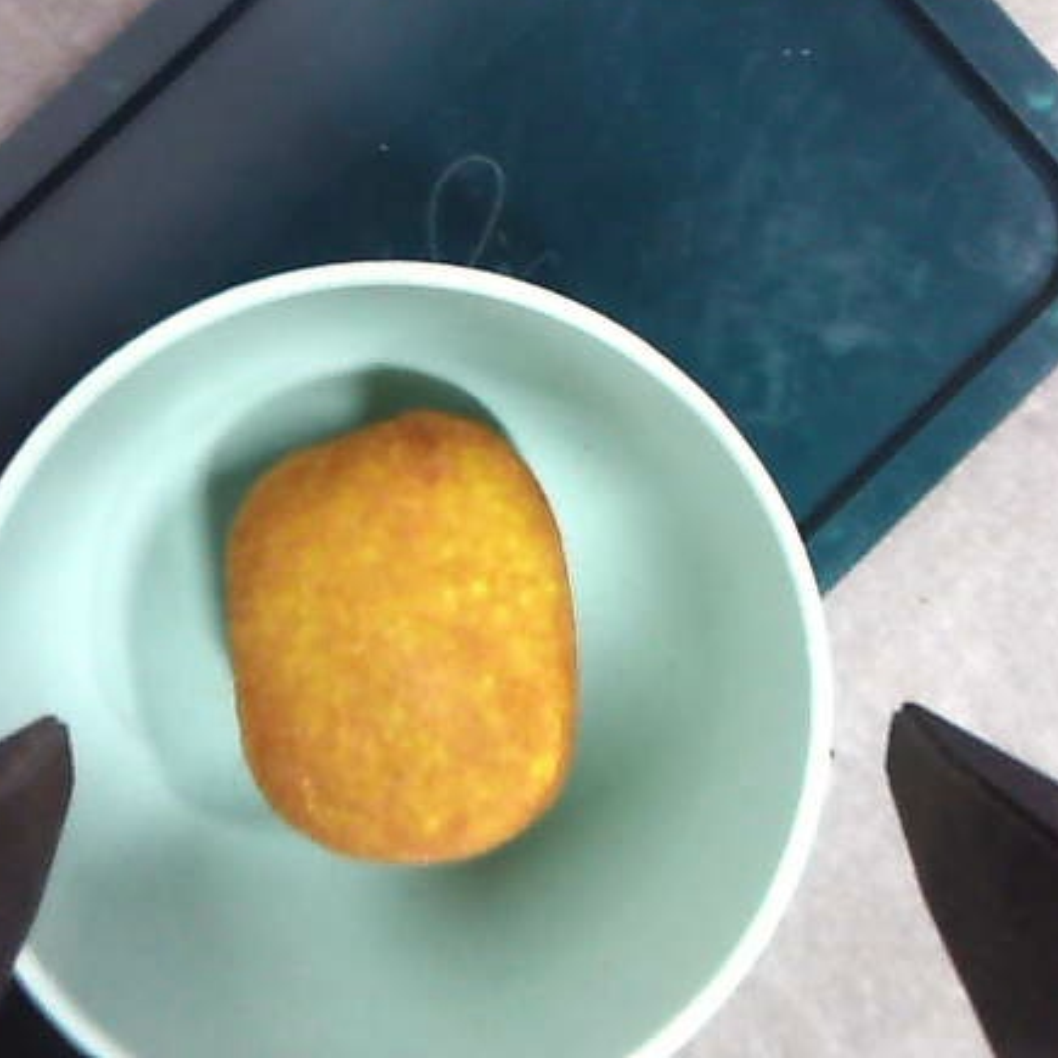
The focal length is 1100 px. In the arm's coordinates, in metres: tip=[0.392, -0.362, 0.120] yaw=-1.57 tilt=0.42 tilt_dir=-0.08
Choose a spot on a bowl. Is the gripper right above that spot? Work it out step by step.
Bowl: at (200, 930)
Where the gripper would land: (483, 693)
Error right in the image ~ -0.045 m
Error up in the image ~ -0.039 m
Image right, in the arm's axes = (cos(yaw), sin(yaw)) = (cos(-1.57), sin(-1.57)) = (0.001, -1.000)
Image up, in the arm's axes = (-sin(yaw), cos(yaw)) = (1.000, 0.001)
Move = error right * image right + error up * image up = -0.045 * (0.001, -1.000) + (-0.039) * (1.000, 0.001) = (-0.039, 0.045) m
Target = tip + move = (0.392, -0.362) + (-0.039, 0.045) = (0.353, -0.317) m
Length of the move = sqrt((-0.039)**2 + 0.045**2) = 0.060 m
Lined up (within 0.02 m)? 0.060 >= 0.02, so no
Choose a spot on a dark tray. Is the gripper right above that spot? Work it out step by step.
Dark tray: at (740, 120)
Where the gripper would land: (483, 693)
Error right in the image ~ 0.051 m
Error up in the image ~ 0.103 m
Image right, in the arm's axes = (cos(yaw), sin(yaw)) = (cos(-1.57), sin(-1.57)) = (0.001, -1.000)
Image up, in the arm's axes = (-sin(yaw), cos(yaw)) = (1.000, 0.001)
Move = error right * image right + error up * image up = 0.051 * (0.001, -1.000) + 0.103 * (1.000, 0.001) = (0.103, -0.051) m
Target = tip + move = (0.392, -0.362) + (0.103, -0.051) = (0.495, -0.413) m
Length of the move = sqrt(0.103**2 + (-0.051)**2) = 0.115 m
Lined up (within 0.02 m)? 0.115 >= 0.02, so no
